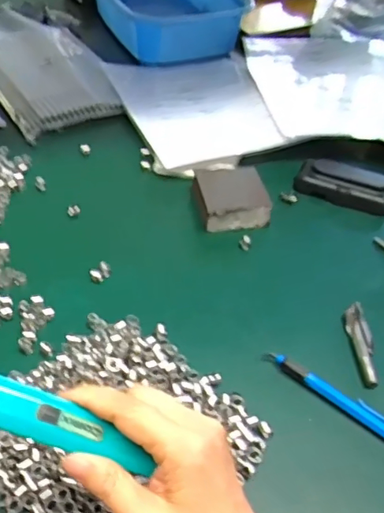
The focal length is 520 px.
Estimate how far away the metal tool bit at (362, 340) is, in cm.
43.4
